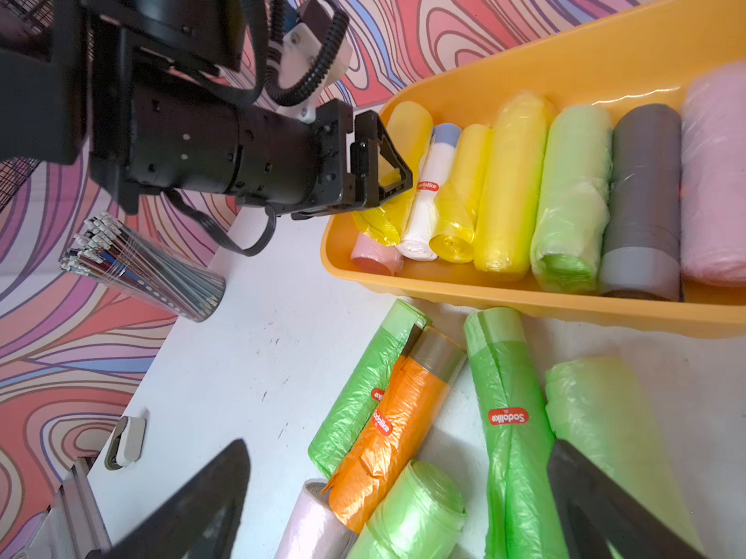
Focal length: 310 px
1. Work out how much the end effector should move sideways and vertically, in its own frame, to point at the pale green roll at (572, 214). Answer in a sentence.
In the gripper's own frame, pointing the fingers straight at the pale green roll at (572, 214) calls for a shift of 12.2 cm to the right and 2.7 cm up.
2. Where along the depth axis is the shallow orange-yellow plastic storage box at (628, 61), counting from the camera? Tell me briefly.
About 27.7 cm.
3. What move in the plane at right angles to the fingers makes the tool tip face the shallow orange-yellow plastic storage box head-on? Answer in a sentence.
Slide 20.3 cm to the right and 12.5 cm up.
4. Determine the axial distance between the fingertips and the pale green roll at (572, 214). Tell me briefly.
15.5 cm or so.
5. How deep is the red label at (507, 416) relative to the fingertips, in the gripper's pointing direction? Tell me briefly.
Around 8.3 cm forward.
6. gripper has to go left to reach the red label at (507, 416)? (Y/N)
N
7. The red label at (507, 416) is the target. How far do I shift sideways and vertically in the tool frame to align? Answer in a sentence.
Aligning the claw with the red label at (507, 416) in gripper coordinates takes 7.0 cm to the right and 7.7 cm down.
